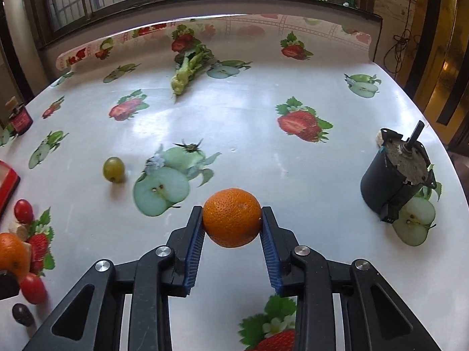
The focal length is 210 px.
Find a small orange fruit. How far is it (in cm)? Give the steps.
Position in the image: (231, 213)
Edges: (202, 217), (260, 217)
Span in pixels = 260 - 202 = 58 px
True span ≈ 3.2 cm
Distance from the camera = focal length × true span / span in pixels = 210 × 3.2 / 58 = 11.6 cm
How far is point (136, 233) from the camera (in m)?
0.164
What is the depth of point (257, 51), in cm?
41.3
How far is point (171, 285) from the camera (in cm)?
6.5
